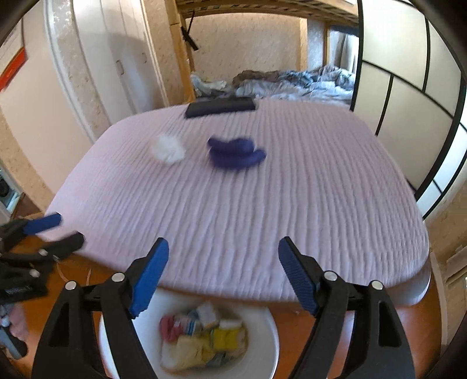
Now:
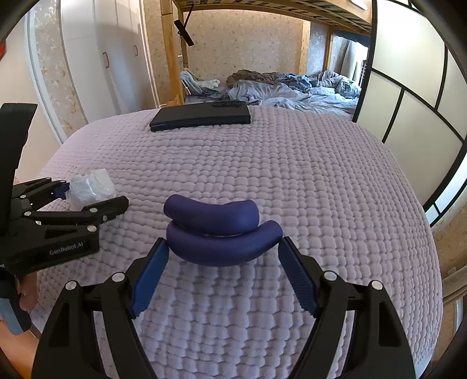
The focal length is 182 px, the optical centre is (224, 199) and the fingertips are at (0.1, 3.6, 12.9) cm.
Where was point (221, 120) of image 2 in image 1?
[236, 109]
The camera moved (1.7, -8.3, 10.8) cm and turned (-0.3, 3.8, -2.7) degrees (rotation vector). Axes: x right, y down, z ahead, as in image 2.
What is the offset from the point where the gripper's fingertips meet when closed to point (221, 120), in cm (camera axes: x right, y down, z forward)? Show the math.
Match in image 1: (236, 109)
Lens distortion: too large to triangulate
Depth by eye: about 27.6 cm
Right of the camera: about -0.4 cm
Down from the camera: about -13.0 cm
From the fingertips = (right, down, depth) - fingertips = (-0.4, -13.0, 27.6) - (0.1, 3.6, 12.9) = (-0.5, -16.6, 14.7) cm
Between the fingers? no
